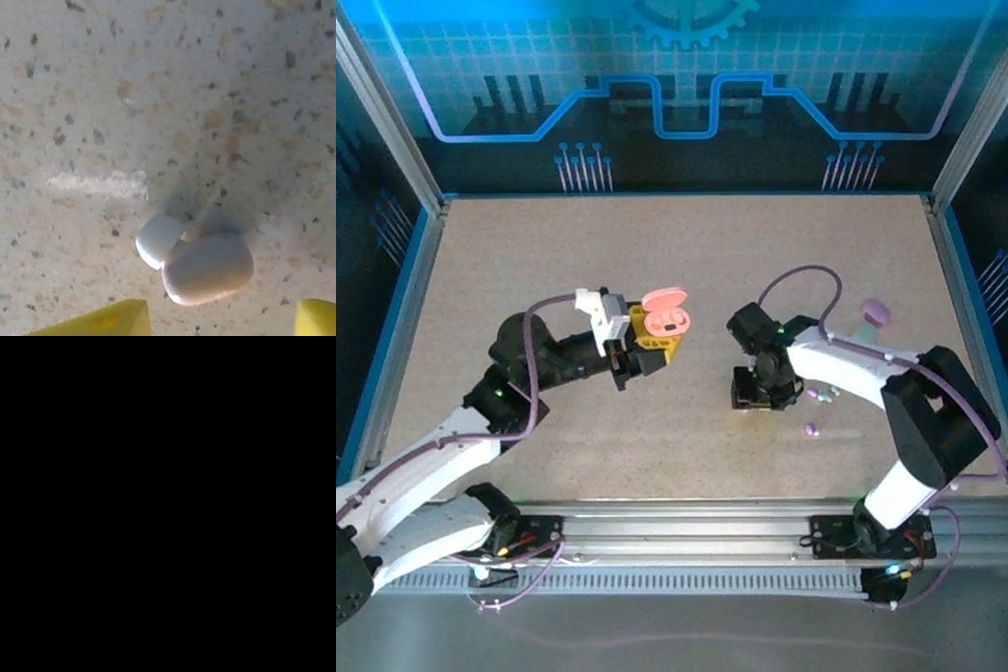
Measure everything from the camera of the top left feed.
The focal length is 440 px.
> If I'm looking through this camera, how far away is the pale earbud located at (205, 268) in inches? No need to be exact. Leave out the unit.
4
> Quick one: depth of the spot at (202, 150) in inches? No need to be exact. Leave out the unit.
4
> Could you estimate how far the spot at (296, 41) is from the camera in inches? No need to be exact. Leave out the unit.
3
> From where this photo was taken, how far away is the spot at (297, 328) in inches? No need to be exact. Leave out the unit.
3
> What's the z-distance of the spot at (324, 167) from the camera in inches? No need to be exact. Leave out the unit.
4
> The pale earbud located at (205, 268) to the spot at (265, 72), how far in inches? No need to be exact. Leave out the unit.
2
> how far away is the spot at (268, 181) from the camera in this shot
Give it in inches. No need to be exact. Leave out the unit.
4
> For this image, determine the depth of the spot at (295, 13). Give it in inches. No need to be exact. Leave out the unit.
3
